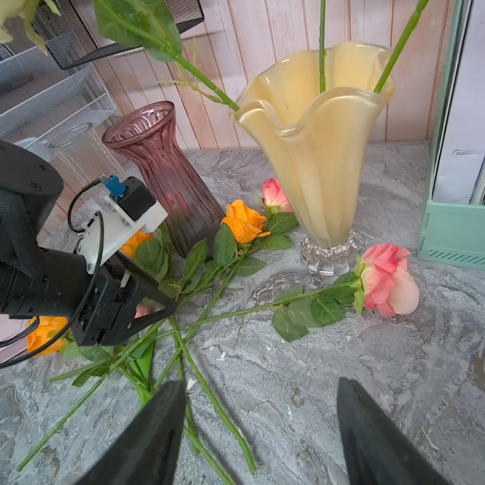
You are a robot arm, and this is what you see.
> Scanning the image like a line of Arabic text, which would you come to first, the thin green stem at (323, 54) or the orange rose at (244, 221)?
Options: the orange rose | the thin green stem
the thin green stem
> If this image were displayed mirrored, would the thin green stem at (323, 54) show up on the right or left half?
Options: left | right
left
